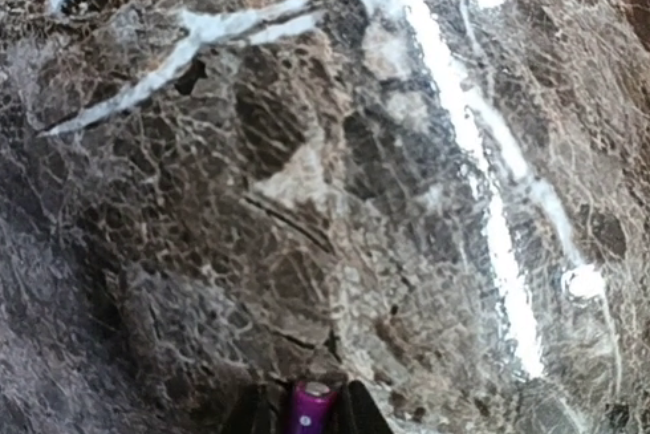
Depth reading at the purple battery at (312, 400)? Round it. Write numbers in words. four inches
